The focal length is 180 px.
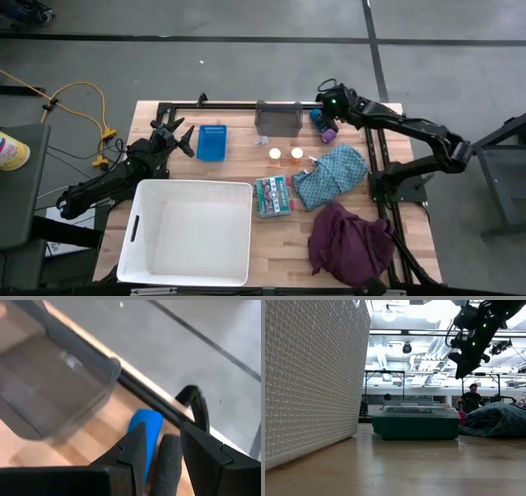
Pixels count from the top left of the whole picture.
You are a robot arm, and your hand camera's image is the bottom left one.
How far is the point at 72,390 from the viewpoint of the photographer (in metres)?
0.294

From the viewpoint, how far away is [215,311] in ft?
5.880

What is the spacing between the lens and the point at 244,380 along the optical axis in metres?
1.458

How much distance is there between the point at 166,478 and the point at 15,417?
226mm

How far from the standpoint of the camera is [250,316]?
6.089 ft

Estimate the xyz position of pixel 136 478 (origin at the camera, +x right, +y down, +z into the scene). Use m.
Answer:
(0.002, 0.030, 0.066)

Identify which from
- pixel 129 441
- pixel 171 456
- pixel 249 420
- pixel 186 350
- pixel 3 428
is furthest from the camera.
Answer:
pixel 186 350

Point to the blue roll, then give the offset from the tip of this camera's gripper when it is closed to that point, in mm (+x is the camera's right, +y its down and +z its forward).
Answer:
(153, 426), offset (11, 21, 146)

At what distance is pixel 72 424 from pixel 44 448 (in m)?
0.047

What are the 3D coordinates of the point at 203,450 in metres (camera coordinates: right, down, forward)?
(0.030, 0.022, 0.069)

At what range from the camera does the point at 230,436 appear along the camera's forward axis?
123.3 centimetres

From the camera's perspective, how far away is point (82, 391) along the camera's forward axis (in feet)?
0.969

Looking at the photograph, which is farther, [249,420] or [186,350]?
[186,350]

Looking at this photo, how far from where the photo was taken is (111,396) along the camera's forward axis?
0.300 m

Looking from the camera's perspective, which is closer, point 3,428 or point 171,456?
point 171,456

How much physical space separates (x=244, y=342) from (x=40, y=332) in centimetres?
191.8

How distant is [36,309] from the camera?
0.915 ft

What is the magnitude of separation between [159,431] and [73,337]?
0.193 meters
